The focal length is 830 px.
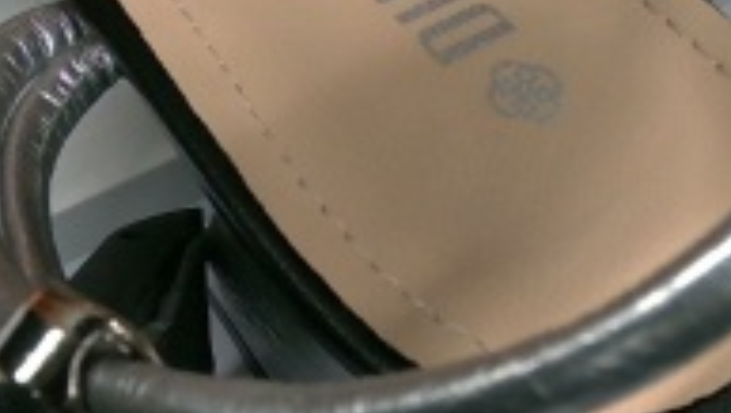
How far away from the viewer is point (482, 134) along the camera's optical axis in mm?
73

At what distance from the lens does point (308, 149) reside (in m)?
0.07

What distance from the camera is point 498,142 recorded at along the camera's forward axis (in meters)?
0.07

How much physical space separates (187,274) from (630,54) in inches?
1.87

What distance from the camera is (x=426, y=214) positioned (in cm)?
6.8

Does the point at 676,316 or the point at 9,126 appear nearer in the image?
the point at 676,316

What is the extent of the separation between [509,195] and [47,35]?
46 millimetres

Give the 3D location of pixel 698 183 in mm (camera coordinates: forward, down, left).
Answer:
(69, -2, -28)

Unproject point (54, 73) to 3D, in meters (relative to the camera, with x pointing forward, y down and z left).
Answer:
(0.078, -0.012, 0.029)

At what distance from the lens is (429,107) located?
0.245 ft

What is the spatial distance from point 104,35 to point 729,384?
2.51 inches

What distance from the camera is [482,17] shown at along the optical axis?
0.08m

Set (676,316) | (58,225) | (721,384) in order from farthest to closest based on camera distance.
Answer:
(58,225), (721,384), (676,316)

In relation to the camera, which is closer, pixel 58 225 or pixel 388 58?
pixel 388 58

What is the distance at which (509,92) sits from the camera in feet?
0.25

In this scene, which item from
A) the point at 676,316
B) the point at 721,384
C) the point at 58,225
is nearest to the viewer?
the point at 676,316

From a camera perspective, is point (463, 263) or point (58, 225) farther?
point (58, 225)

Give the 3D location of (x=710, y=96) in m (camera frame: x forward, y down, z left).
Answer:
(0.075, -0.010, -0.032)

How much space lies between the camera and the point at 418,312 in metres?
0.06

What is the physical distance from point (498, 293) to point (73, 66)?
46 millimetres

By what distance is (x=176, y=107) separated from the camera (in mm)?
75
